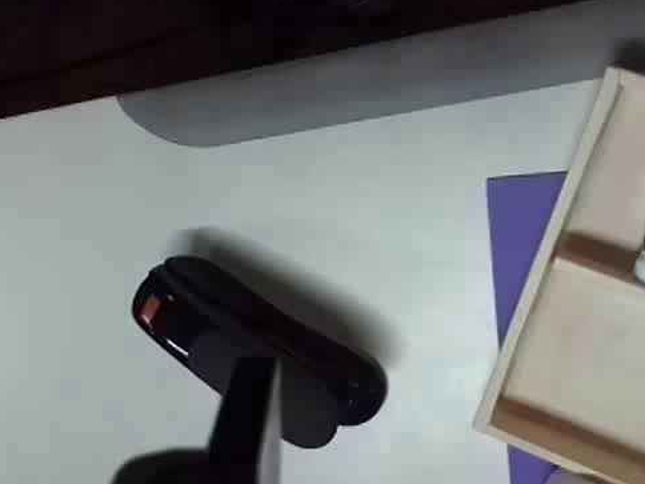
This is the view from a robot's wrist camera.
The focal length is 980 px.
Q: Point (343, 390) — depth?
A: 45.2 cm
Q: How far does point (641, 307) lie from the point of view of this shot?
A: 43.2 cm
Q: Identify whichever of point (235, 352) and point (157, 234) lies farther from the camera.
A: point (157, 234)
